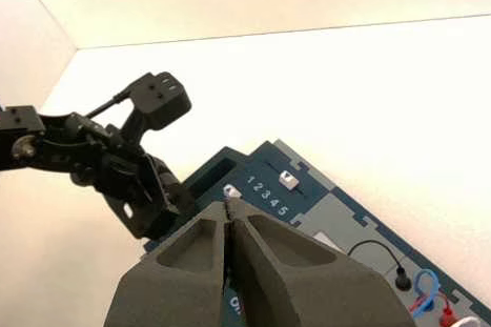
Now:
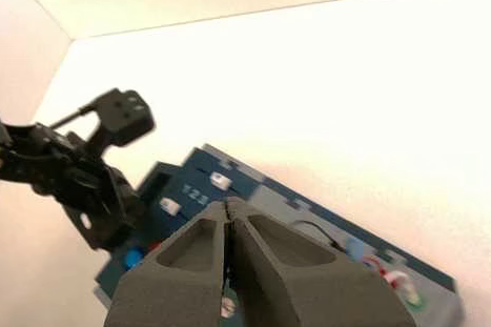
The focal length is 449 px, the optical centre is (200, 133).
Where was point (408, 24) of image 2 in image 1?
[398, 51]
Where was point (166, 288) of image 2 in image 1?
on the gripper
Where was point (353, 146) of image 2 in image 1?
[344, 160]
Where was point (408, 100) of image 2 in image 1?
[396, 120]
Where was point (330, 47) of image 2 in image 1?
[325, 68]
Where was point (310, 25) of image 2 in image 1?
[307, 47]
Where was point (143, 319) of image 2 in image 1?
on the gripper
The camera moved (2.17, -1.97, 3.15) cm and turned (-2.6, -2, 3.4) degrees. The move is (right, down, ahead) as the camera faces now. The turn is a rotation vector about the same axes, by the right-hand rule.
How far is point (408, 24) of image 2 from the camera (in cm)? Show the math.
Match in image 1: (398, 51)
Lens distortion: small
Without the rotation = (398, 51) rotated by (2.6, 2, -3.4) degrees = (413, 16)
Parallax in y = 16 - 24 = -8 px, too small to triangulate
Estimated depth ≈ 60.8 cm
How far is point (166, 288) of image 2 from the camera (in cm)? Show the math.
Match in image 1: it moves with the camera, so can't triangulate
Estimated depth ≈ 7.9 cm
